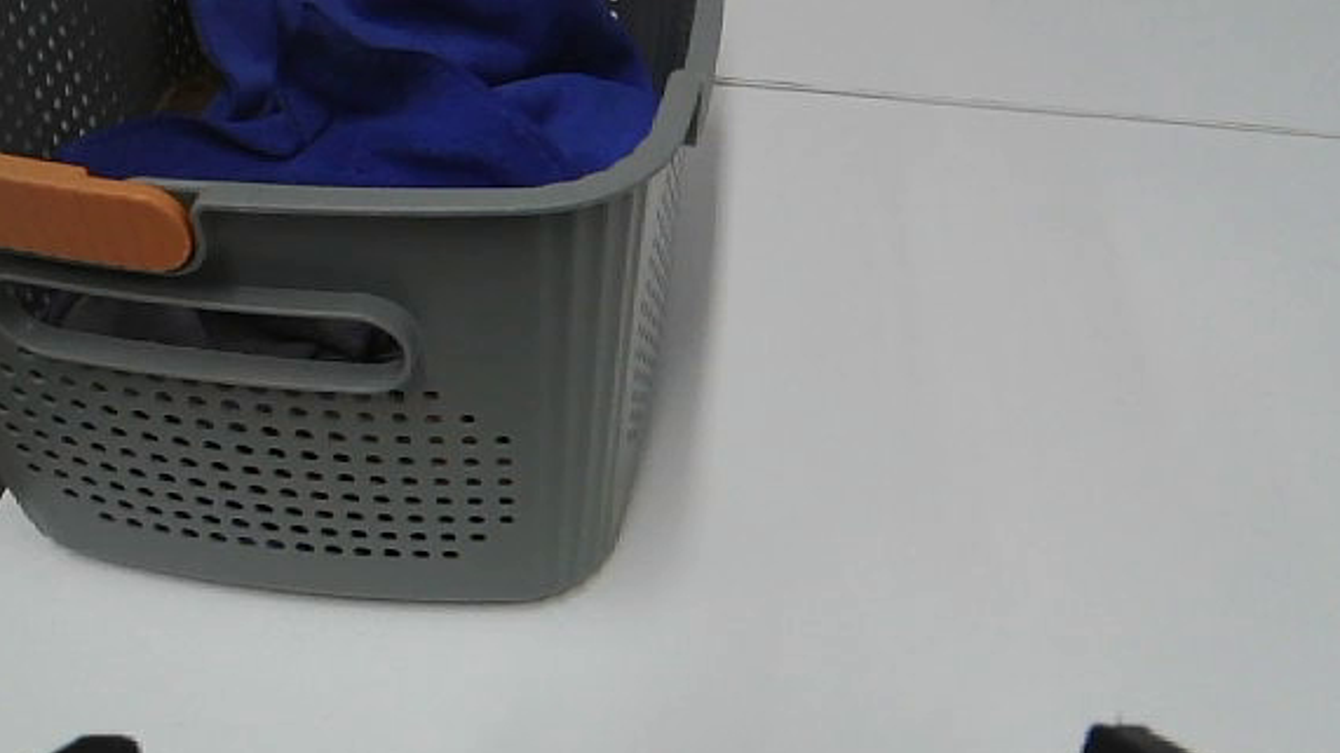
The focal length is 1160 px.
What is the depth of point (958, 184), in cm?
63.3
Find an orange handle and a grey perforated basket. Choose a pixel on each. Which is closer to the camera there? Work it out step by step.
Orange handle: pixel (17, 198), depth ≈ 28.5 cm
Grey perforated basket: pixel (332, 442), depth ≈ 35.8 cm
Compare the depths: 28.5 < 35.8
Answer: orange handle
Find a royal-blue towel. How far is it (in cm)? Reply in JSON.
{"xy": [416, 90], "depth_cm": 49.4}
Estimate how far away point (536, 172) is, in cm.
46.2
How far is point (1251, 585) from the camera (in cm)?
46.2
